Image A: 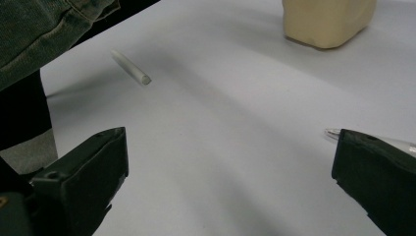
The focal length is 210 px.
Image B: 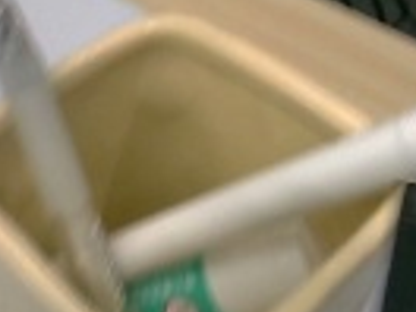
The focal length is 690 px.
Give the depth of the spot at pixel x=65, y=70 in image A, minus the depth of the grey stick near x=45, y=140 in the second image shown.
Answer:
10.6 inches
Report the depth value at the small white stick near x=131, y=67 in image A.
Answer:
13.3 inches
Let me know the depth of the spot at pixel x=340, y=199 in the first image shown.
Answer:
5.8 inches
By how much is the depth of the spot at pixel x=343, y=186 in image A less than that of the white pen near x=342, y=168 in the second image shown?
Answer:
2.8 inches
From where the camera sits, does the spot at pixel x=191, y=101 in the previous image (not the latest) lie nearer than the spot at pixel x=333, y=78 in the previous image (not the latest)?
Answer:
No
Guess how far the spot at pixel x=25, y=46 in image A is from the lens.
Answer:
10.5 inches
